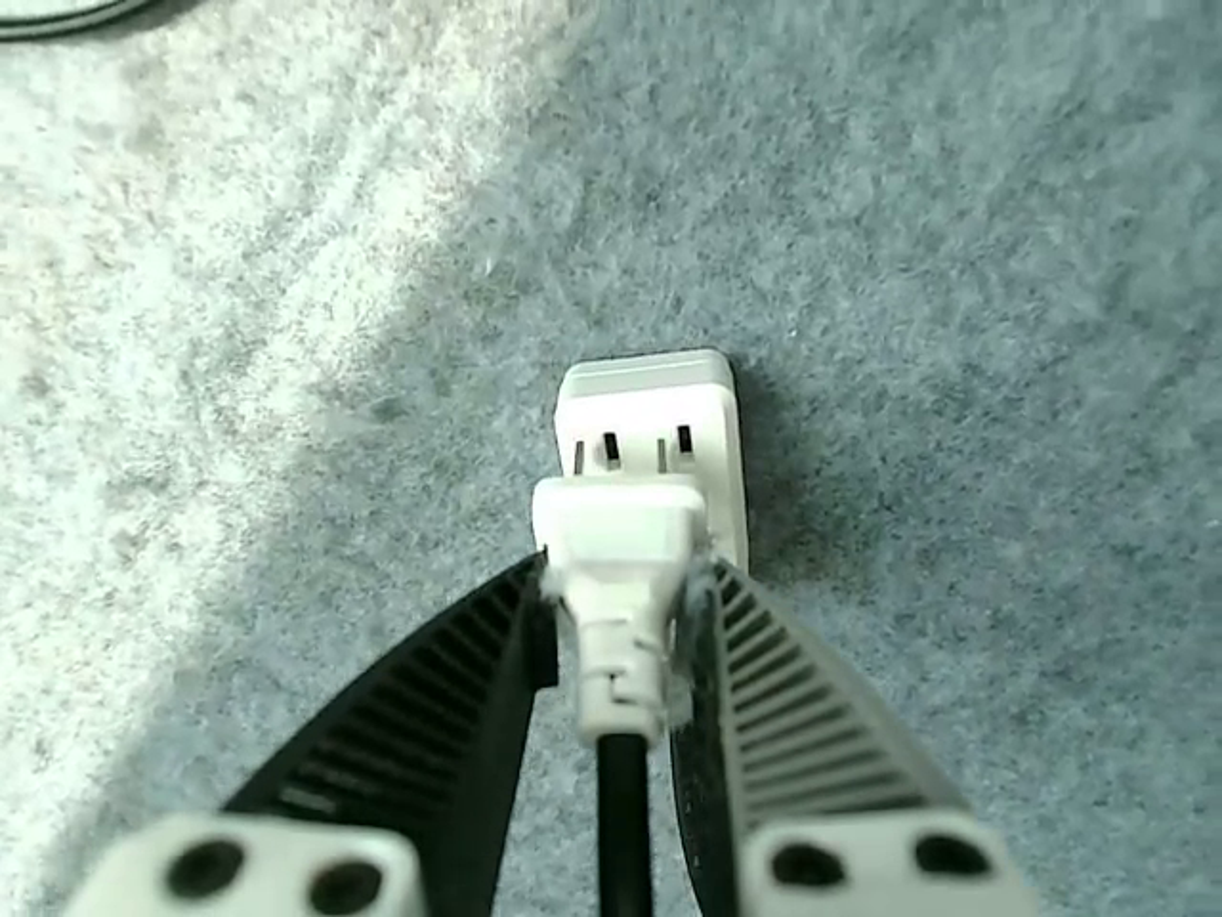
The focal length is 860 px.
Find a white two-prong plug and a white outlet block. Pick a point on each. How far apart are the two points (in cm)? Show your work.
White two-prong plug: pixel (615, 547), depth ≈ 12.3 cm
White outlet block: pixel (646, 423), depth ≈ 14.1 cm
Difference in the image plane ≈ 1.9 cm
Depth difference = 14.1 - 12.3 = 1.8 cm
Straight-line distance = sqrt(difference in the image plane^2 + depth difference^2) = sqrt(1.9^2 + 1.8^2) = 2.6 cm
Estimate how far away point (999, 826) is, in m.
0.20
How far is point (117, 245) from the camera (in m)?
0.15
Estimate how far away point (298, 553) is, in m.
0.17
